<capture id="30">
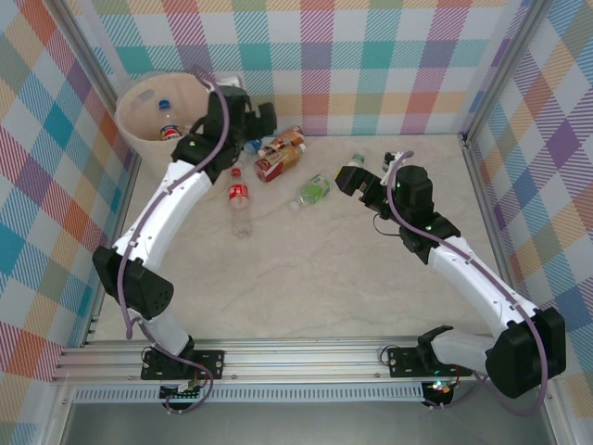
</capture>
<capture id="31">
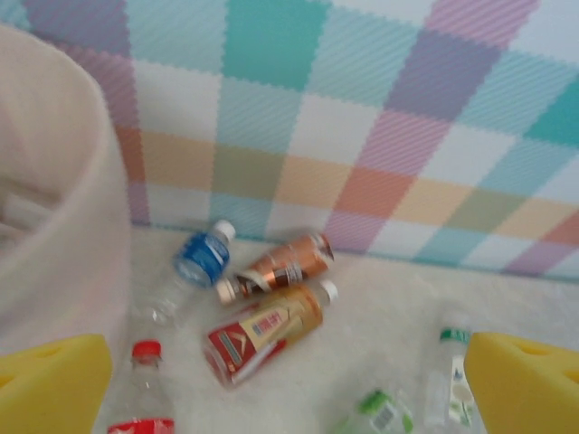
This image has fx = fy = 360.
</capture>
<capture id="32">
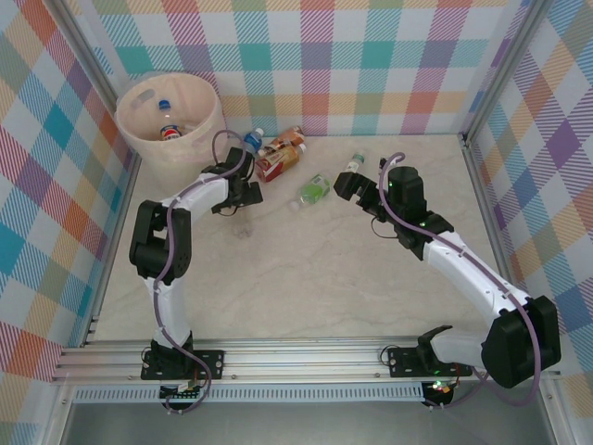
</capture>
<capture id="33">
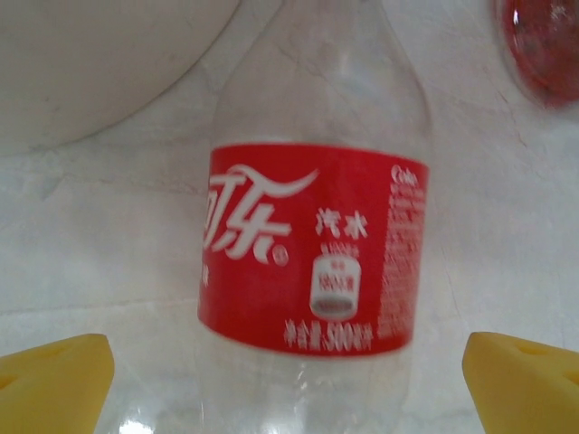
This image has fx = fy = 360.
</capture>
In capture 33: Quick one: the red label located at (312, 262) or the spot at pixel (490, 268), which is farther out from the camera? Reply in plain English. My answer is the spot at pixel (490, 268).
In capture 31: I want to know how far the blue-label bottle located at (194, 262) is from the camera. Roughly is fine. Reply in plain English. I'd say 44 centimeters.
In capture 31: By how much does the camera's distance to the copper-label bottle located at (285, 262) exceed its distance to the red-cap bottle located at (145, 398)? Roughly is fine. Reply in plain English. It's 12 centimeters farther away.
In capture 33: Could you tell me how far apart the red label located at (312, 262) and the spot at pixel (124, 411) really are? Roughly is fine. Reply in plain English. Close to 11 centimeters.
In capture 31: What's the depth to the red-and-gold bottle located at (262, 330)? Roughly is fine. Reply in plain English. I'd estimate 40 centimeters.
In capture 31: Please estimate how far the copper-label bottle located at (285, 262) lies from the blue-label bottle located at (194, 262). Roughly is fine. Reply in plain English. About 12 centimeters, straight-line.
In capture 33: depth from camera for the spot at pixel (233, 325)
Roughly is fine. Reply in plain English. 8 centimeters, roughly.
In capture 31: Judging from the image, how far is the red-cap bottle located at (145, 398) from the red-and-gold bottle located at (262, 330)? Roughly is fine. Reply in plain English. About 13 centimeters apart.
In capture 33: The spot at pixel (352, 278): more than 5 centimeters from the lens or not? Yes.
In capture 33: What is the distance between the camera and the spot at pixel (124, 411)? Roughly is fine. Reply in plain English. About 14 centimeters.
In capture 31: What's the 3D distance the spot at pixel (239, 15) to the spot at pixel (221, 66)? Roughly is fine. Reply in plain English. About 5 centimeters apart.
